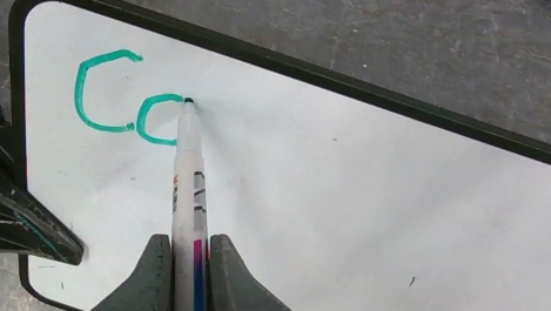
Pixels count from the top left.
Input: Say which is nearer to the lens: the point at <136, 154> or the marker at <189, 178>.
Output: The marker at <189, 178>.
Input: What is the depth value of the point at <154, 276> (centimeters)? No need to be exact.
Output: 10 centimeters.
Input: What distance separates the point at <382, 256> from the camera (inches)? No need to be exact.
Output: 9 inches.
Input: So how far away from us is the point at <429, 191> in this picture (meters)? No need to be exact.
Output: 0.20 meters.
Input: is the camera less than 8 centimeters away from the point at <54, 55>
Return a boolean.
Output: False
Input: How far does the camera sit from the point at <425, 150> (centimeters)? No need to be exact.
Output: 19 centimeters.
